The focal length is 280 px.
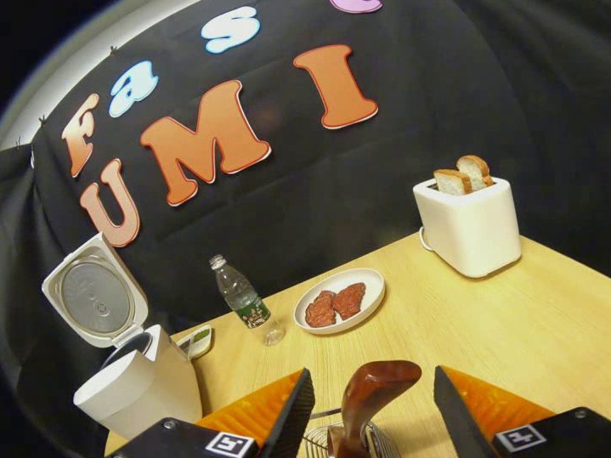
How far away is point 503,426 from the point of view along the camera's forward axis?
52 millimetres

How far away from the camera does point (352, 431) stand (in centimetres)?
12.3

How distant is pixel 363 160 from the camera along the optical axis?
718 millimetres

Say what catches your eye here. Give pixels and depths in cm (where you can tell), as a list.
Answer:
- table (568, 340): 17.4 cm
- cooker (139, 382)

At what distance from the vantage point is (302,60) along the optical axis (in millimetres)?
651

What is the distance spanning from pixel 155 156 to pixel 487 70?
41.84 inches

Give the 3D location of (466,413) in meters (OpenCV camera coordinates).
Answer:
(0.059, 0.083, 0.070)

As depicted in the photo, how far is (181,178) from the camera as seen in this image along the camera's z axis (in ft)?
2.490

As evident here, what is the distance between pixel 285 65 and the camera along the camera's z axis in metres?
0.658

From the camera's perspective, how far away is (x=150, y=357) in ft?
1.177

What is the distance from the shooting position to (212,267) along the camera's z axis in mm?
489

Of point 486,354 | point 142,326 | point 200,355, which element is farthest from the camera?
point 200,355

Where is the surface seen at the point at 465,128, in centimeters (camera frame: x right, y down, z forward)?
(44.3, -35.0, 65.4)

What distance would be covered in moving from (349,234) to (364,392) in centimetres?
68.8

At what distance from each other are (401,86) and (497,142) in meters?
0.350

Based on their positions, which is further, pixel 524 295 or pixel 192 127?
pixel 192 127

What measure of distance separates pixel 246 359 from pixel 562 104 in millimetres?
1055

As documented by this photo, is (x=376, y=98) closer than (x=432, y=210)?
No
